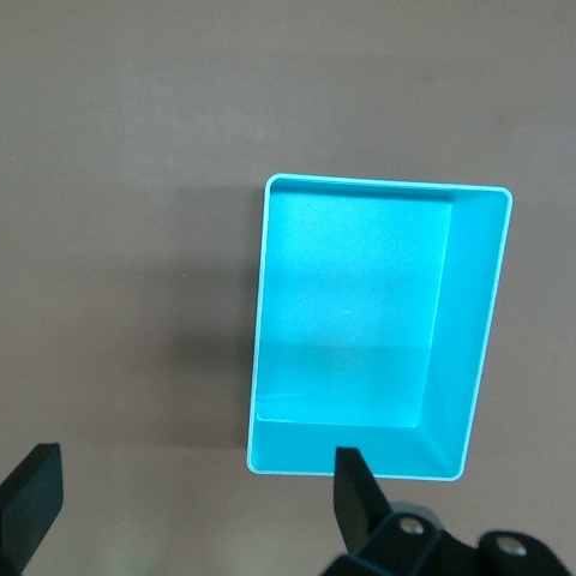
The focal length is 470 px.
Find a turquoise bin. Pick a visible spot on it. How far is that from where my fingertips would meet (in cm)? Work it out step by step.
Where the fingertips would meet: at (202, 459), depth ≈ 16.4 cm
Turquoise bin: at (381, 269), depth ≈ 56.1 cm
Ahead = object depth − fingertip depth = 56.1 − 16.4 = 39.7 cm
Right of the fingertips ≈ 18.9 cm
Down from the fingertips ≈ -8.5 cm
Distance = √(ahead² + right² + down²) = √(39.7² + 18.9² + (-8.5)²) = 44.8 cm
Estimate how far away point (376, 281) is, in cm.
56.4
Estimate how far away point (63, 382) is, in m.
0.588
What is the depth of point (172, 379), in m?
0.588
